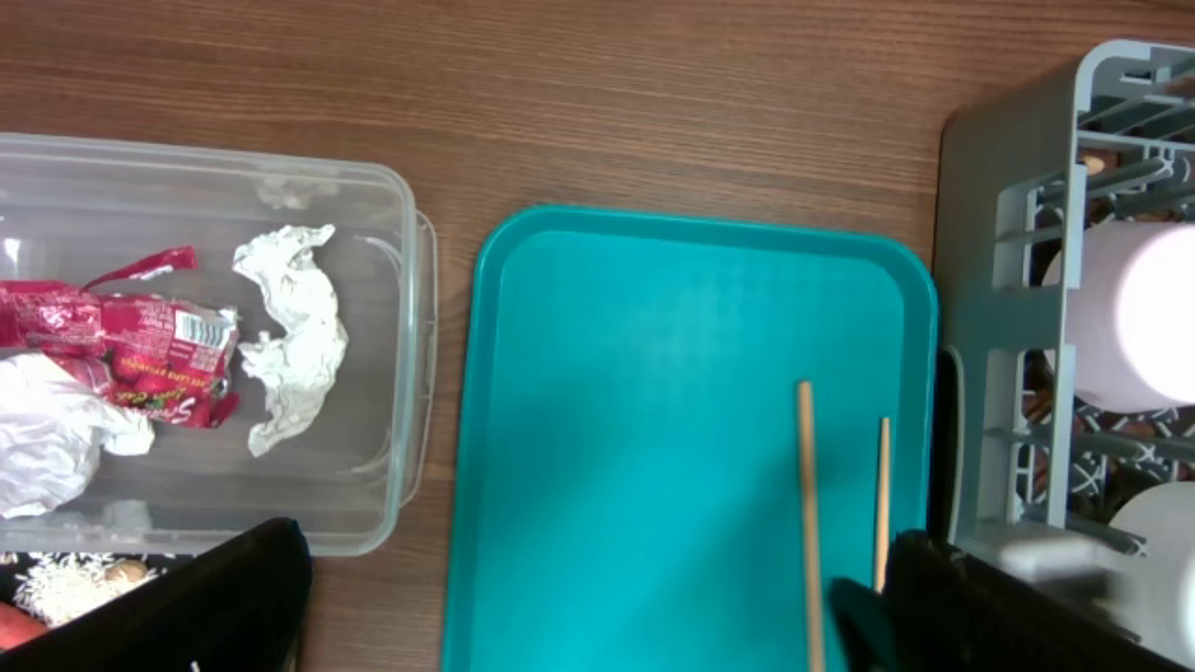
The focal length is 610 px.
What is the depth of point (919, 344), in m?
0.404
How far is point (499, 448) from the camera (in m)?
0.389
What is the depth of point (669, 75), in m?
0.407
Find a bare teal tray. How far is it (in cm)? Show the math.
Pixel: (658, 320)
Endpoints: (460, 435), (925, 470)
Size in pixels = √((925 − 460)² + (470 − 435)²) = 466 px
Real size ≈ 30.5 cm
Distance = focal length × real size ÷ size in pixels = 610 × 30.5 ÷ 466 = 39.9 cm
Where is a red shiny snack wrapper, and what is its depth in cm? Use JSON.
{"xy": [142, 346], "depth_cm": 34.7}
